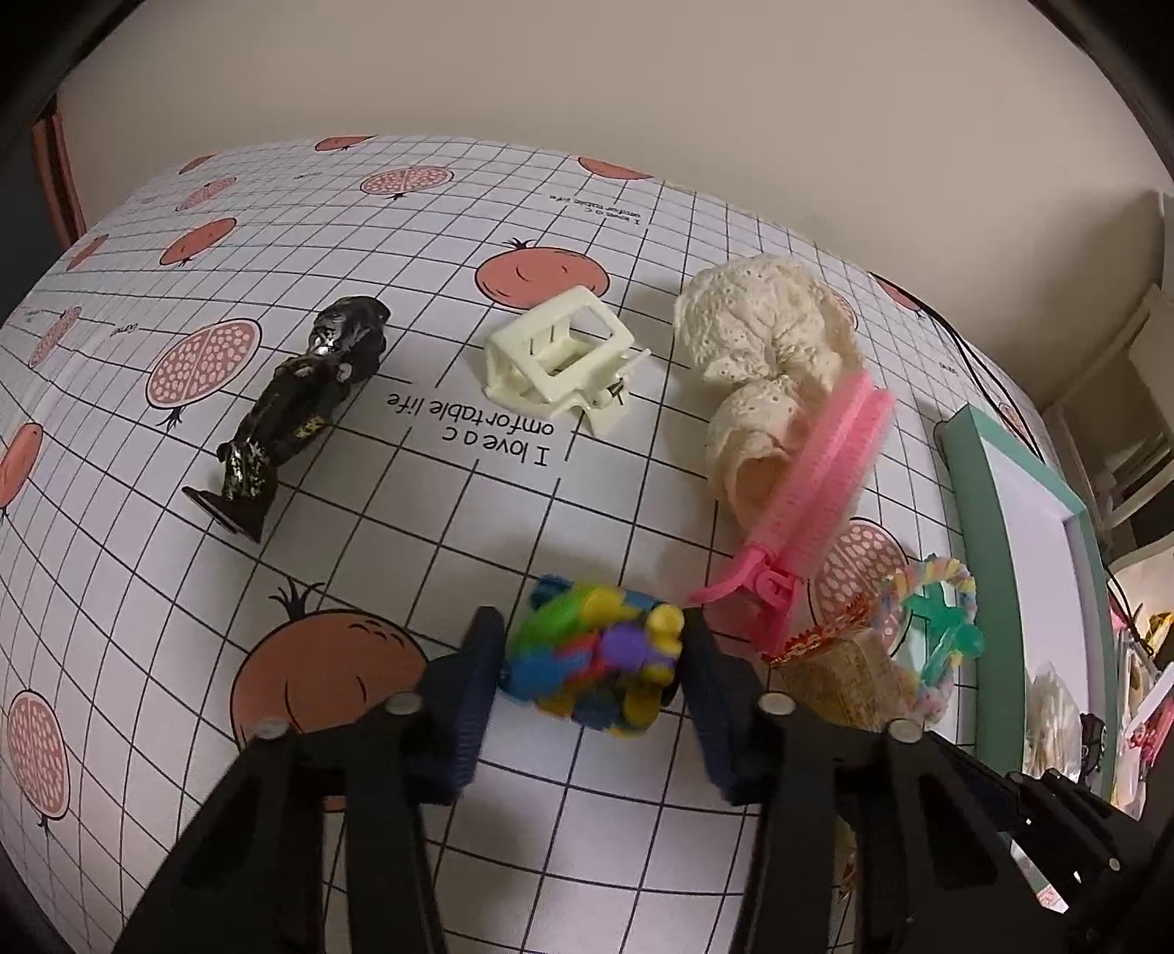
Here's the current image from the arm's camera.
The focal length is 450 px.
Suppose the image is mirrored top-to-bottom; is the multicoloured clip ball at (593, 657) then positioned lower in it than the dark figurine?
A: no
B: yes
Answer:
A
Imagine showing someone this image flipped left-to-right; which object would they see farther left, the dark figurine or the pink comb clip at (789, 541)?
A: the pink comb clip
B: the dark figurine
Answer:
A
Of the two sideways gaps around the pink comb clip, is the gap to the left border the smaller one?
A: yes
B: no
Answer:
B
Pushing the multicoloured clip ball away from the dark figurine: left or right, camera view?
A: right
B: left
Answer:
A
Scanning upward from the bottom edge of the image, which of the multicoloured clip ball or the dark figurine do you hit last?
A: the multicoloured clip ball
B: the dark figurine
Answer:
B
